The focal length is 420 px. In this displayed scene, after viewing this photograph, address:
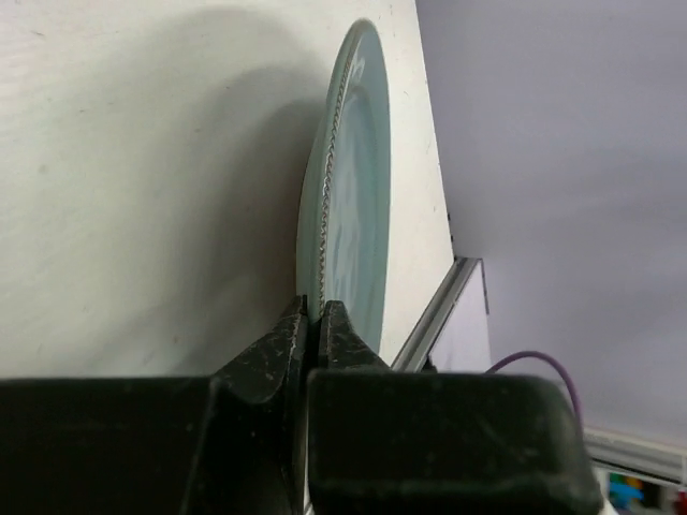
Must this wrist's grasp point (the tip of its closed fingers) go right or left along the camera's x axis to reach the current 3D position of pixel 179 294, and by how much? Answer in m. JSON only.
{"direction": "left", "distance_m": 0.062}

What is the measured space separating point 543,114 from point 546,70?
1.64 inches

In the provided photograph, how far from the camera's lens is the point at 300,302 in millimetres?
135

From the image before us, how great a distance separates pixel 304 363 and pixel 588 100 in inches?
16.72

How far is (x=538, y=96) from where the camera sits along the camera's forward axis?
41.7cm

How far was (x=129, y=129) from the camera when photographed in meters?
0.158

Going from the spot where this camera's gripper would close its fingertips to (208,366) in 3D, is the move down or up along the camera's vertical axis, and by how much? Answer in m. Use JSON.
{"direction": "down", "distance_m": 0.032}

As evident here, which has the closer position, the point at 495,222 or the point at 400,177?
the point at 400,177

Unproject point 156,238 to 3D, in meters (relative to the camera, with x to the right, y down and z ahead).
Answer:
(-0.073, -0.009, 0.170)

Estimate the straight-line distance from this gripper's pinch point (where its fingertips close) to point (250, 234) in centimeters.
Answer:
8.0

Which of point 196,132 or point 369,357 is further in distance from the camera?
point 196,132

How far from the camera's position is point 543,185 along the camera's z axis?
0.460 metres

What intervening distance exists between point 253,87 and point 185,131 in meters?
0.050

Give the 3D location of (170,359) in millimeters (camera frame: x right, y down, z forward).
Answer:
(-70, 42, 179)

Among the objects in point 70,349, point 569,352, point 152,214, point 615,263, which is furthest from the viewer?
point 569,352

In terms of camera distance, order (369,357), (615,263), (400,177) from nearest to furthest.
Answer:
(369,357)
(400,177)
(615,263)

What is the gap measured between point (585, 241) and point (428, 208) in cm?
20.4

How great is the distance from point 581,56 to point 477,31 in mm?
99

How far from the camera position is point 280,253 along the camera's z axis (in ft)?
0.765

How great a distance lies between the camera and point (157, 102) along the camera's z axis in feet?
0.547

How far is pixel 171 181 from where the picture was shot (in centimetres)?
17.4

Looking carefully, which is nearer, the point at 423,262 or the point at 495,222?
the point at 423,262

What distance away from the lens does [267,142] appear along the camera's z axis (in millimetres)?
220

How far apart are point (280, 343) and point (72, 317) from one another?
91mm

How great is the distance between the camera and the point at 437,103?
46.5 centimetres

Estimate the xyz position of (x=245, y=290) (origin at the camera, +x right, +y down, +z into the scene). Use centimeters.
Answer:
(-4.5, 1.4, 21.3)

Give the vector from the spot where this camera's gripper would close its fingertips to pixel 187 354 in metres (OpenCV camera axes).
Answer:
(-0.060, 0.024, 0.036)
